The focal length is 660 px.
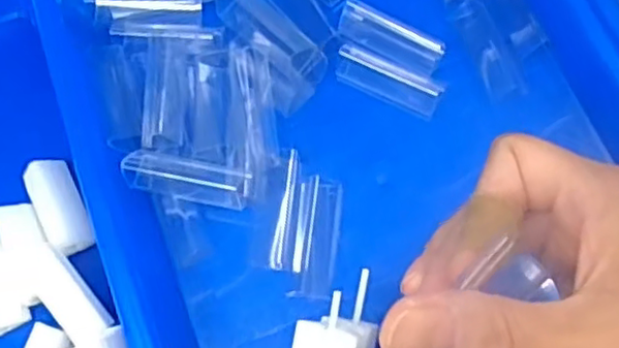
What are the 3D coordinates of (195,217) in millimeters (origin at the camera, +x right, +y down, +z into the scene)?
(-51, 20, 312)

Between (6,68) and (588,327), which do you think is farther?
(6,68)

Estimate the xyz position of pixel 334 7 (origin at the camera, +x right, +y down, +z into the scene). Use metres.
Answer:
(0.013, -0.086, 0.339)

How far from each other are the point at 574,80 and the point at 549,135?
2.9 centimetres

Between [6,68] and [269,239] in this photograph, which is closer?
[269,239]

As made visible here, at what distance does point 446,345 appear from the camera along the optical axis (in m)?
0.17

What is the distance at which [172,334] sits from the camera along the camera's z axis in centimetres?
29.5

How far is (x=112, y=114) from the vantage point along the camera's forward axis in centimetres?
32.5

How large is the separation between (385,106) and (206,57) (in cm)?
9.4

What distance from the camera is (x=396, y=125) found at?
0.33m

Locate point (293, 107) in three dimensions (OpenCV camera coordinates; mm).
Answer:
(-7, -33, 329)

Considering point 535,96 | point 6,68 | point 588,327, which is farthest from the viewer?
point 6,68

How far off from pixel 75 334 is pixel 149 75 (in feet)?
0.40

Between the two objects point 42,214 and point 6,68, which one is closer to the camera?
point 42,214

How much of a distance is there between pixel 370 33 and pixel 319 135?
60 millimetres

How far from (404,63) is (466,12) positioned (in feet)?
0.14

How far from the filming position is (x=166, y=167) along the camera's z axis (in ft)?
1.03

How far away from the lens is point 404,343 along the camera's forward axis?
0.17m

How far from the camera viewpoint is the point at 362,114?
33.1 centimetres

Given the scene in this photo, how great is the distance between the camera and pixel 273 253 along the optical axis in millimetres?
313

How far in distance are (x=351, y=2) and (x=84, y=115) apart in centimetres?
14.2

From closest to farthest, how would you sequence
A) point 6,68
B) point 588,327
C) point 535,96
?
point 588,327
point 535,96
point 6,68

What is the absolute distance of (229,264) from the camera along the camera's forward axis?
31.2 cm
